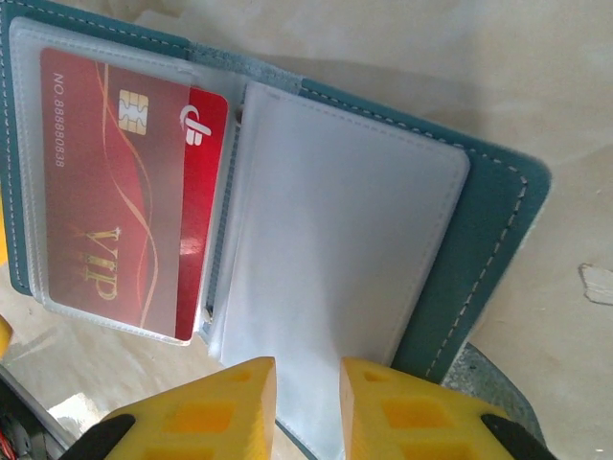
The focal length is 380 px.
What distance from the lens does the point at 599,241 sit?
0.233ft

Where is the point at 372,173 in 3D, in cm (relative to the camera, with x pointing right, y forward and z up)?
(1.4, 8.0, 1.3)

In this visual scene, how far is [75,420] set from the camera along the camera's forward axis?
258 mm

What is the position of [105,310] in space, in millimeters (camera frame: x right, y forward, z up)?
(-71, 132, -27)

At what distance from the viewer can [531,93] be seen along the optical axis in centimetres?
7.2

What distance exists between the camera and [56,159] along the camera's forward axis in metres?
0.112

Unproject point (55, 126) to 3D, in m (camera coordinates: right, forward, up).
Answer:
(-0.073, 0.109, 0.031)

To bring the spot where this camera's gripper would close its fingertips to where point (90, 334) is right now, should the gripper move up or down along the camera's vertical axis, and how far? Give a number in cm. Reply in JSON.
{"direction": "down", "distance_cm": 2.2}

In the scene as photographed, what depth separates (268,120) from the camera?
0.307 ft

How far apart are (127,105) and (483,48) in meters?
0.089

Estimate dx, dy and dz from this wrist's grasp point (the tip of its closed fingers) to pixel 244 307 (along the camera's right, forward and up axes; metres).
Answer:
(-0.019, 0.020, 0.013)

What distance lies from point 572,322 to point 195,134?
100 millimetres

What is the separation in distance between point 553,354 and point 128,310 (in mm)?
125

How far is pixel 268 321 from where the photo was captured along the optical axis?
109 mm

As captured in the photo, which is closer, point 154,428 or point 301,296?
point 154,428

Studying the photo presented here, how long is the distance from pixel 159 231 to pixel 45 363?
224 millimetres

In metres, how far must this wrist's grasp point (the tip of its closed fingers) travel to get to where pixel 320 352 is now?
0.008

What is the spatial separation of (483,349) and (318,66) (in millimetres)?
80

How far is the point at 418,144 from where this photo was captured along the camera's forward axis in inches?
2.92

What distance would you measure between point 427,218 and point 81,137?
0.323ft

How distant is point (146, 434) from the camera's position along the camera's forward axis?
0.058m

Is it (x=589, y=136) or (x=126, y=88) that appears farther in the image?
(x=126, y=88)

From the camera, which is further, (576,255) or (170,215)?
(170,215)

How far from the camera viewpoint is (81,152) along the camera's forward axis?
0.110 meters

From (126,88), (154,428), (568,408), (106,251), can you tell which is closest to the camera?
(154,428)

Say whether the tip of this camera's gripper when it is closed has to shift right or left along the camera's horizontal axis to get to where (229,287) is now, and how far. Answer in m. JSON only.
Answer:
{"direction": "left", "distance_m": 0.024}

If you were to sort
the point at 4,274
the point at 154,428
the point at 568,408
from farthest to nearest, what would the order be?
the point at 4,274 > the point at 568,408 > the point at 154,428
